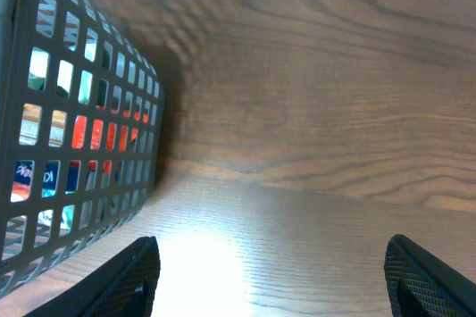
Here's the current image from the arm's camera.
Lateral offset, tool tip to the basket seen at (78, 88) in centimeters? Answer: Left by 14.8 centimeters.
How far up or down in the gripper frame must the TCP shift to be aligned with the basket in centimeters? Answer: Up by 2.7 centimeters.
